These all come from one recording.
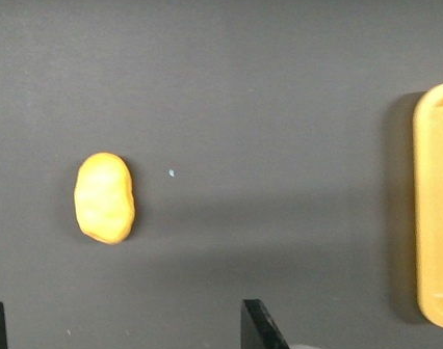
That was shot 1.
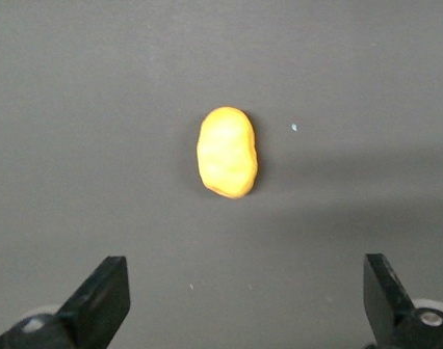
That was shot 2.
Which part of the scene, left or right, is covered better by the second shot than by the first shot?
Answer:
left
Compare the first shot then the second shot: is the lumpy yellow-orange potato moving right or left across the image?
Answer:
right
